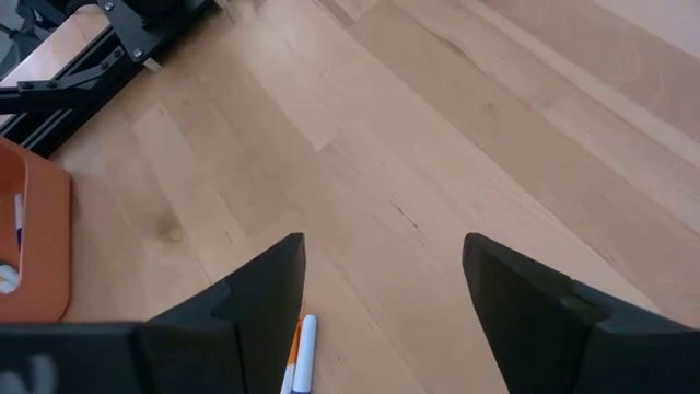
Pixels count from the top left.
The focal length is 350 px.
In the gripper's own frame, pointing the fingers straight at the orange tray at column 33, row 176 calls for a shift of 0.320 metres to the left and 0.047 metres down.
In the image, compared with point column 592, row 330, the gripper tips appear higher.
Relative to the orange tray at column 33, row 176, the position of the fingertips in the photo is lower.
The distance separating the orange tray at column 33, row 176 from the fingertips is 0.399 metres.
